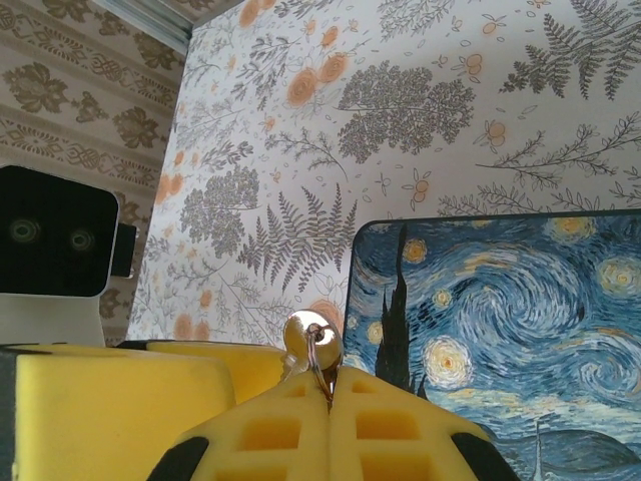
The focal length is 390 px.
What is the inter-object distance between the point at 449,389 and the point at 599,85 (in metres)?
0.194

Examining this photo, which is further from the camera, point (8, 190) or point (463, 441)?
point (8, 190)

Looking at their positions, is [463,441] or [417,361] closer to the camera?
[463,441]

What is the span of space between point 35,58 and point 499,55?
0.587m

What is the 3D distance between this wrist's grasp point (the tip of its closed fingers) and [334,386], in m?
0.013

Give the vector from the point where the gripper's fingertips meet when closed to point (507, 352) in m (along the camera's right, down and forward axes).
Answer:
(0.075, 0.011, 0.068)

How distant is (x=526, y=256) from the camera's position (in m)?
0.163

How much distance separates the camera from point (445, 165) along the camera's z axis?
0.278 meters

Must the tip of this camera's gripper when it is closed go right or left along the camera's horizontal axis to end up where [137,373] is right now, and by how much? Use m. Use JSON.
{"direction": "left", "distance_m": 0.036}

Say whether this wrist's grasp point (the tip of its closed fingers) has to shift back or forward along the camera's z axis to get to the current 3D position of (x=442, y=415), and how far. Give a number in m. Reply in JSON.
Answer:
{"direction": "back", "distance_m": 0.024}

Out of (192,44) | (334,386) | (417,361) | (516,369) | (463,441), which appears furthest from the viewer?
(192,44)

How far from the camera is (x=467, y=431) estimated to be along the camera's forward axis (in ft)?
0.209

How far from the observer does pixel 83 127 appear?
574 millimetres

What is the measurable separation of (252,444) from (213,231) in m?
0.406

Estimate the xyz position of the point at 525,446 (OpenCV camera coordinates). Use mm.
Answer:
(79, 80, 151)

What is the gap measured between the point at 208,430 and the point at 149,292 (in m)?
0.513

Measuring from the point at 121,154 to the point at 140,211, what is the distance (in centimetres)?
9.5

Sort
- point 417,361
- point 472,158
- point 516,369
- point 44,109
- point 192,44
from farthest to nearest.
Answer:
point 192,44, point 44,109, point 472,158, point 417,361, point 516,369

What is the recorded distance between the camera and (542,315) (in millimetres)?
155

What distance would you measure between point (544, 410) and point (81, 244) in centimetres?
18.6

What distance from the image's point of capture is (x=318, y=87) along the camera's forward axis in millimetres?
382

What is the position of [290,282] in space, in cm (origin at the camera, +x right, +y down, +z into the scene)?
(-2.9, 3.8, 35.7)

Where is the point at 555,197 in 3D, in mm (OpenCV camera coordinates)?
(136, -25, 228)

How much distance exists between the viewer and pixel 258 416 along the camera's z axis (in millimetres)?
72

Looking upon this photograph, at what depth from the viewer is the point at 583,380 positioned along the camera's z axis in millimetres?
142

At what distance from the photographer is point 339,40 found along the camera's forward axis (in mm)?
377

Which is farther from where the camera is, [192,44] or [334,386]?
[192,44]
